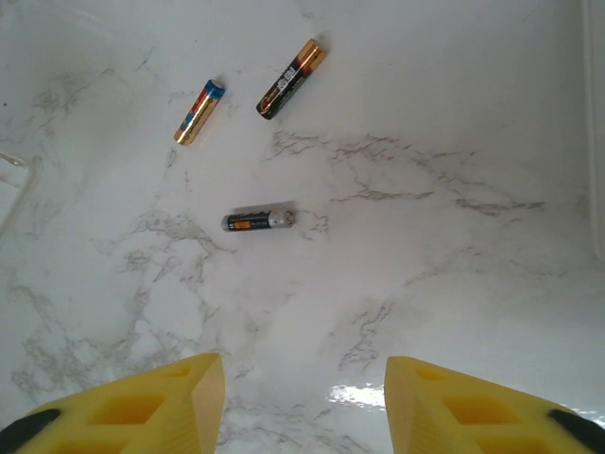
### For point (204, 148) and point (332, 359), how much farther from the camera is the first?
4.0 centimetres

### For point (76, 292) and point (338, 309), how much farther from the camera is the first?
13.3 centimetres

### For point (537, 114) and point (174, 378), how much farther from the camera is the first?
5.6 centimetres

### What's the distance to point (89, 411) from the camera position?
6.3 centimetres

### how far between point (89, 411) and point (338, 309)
12.8 centimetres

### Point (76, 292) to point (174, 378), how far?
28.9 centimetres

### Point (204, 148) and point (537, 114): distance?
16.9 centimetres

